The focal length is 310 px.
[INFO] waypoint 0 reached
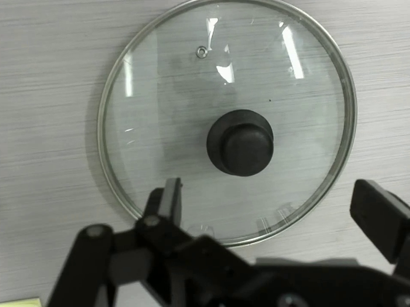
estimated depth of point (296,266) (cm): 9.6
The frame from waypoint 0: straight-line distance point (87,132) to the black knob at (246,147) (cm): 15.2
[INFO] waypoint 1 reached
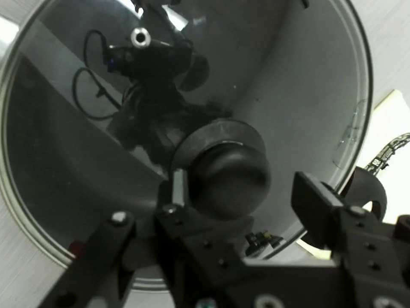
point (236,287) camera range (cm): 7.7
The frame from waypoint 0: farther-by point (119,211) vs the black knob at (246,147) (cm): 7.2
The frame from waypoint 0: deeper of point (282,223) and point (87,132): point (282,223)
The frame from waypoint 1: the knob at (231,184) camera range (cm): 17.4
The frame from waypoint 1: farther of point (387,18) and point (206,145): point (387,18)
